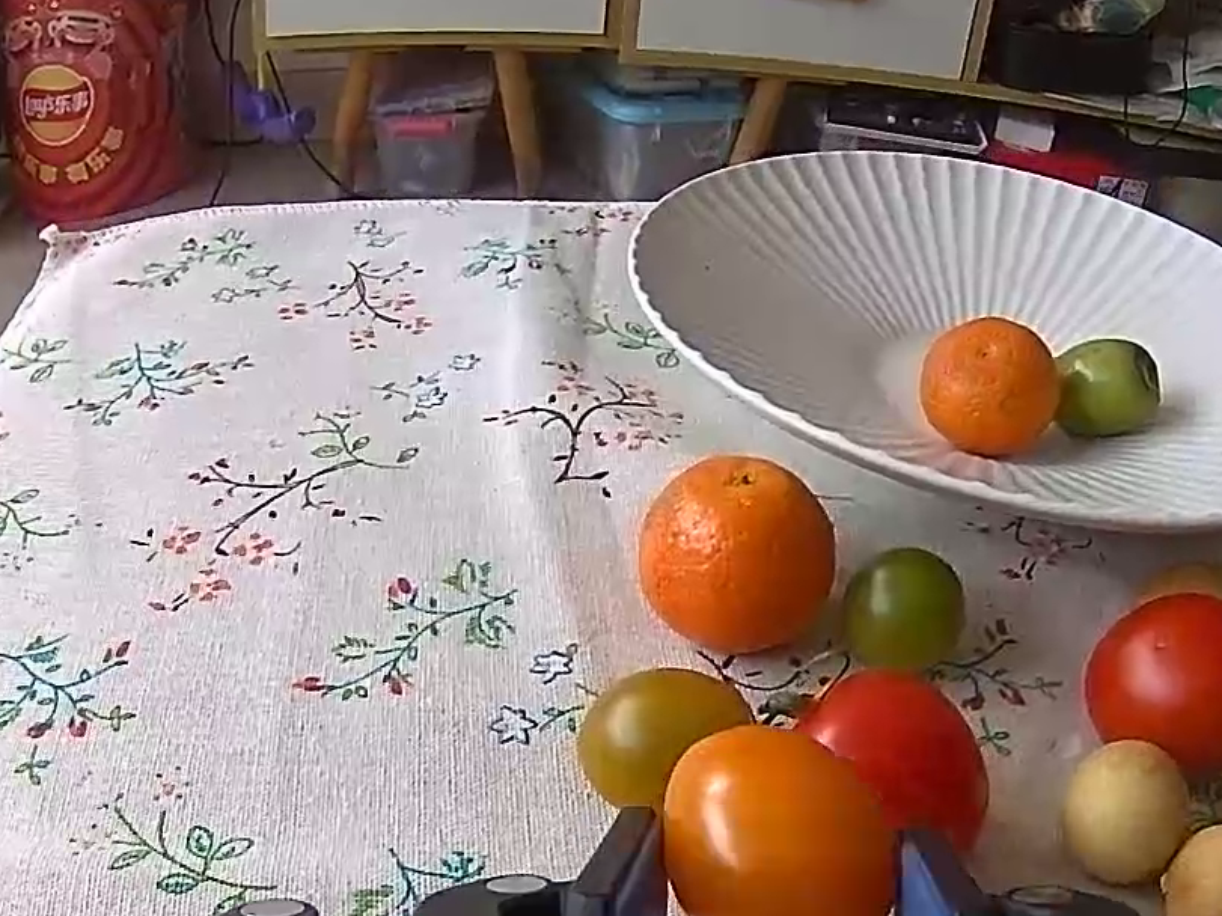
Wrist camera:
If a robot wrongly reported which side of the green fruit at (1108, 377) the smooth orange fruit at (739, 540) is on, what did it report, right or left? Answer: Right
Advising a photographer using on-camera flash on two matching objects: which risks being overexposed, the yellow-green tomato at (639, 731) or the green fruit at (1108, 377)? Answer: The yellow-green tomato
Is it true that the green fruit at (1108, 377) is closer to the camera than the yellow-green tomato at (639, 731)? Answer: No
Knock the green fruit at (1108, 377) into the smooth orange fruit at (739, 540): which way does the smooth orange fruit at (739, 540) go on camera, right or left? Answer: Left
